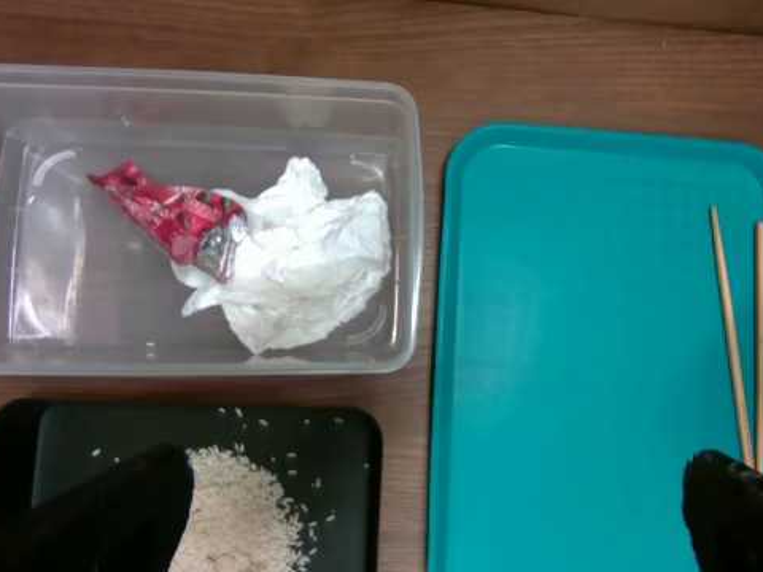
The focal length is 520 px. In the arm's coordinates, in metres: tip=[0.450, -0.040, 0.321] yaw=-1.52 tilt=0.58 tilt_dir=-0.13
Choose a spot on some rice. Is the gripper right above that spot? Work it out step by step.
Rice: pixel (242, 533)
Going straight down, the gripper lands at: (391, 374)
Error right in the picture ≈ -0.109 m
Error up in the picture ≈ -0.119 m
Picture right, in the arm's axes = (cos(yaw), sin(yaw)) = (cos(-1.52), sin(-1.52)) = (0.051, -0.999)
Picture up, in the arm's axes = (-sin(yaw), cos(yaw)) = (0.999, 0.051)
Move = error right · picture right + error up · picture up = -0.109 · (0.051, -0.999) + (-0.119) · (0.999, 0.051) = (-0.124, 0.103) m
New position = tip + move = (0.450, -0.040) + (-0.124, 0.103) = (0.326, 0.063) m
Length of the move = √((-0.124)² + 0.103²) = 0.161 m
Lined up (within 0.02 m)? 0.161 ≥ 0.02, so no
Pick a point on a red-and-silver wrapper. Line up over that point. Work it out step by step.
Red-and-silver wrapper: pixel (189, 220)
Going straight down, the gripper lands at: (391, 374)
Error right in the picture ≈ -0.144 m
Error up in the picture ≈ 0.108 m
Picture right, in the arm's axes = (cos(yaw), sin(yaw)) = (cos(-1.52), sin(-1.52)) = (0.051, -0.999)
Picture up, in the arm's axes = (-sin(yaw), cos(yaw)) = (0.999, 0.051)
Move = error right · picture right + error up · picture up = -0.144 · (0.051, -0.999) + 0.108 · (0.999, 0.051) = (0.101, 0.149) m
New position = tip + move = (0.450, -0.040) + (0.101, 0.149) = (0.551, 0.109) m
Length of the move = √(0.101² + 0.149²) = 0.180 m
Lined up before moving (within 0.02 m)? 0.180 ≥ 0.02, so no
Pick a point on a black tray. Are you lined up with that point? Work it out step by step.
Black tray: pixel (45, 436)
Going straight down, the gripper lands at: (391, 374)
Error right in the picture ≈ -0.259 m
Error up in the picture ≈ -0.048 m
Picture right, in the arm's axes = (cos(yaw), sin(yaw)) = (cos(-1.52), sin(-1.52)) = (0.051, -0.999)
Picture up, in the arm's axes = (-sin(yaw), cos(yaw)) = (0.999, 0.051)
Move = error right · picture right + error up · picture up = -0.259 · (0.051, -0.999) + (-0.048) · (0.999, 0.051) = (-0.061, 0.256) m
New position = tip + move = (0.450, -0.040) + (-0.061, 0.256) = (0.389, 0.216) m
Length of the move = √((-0.061)² + 0.256²) = 0.263 m
Lined up (within 0.02 m)? 0.263 ≥ 0.02, so no
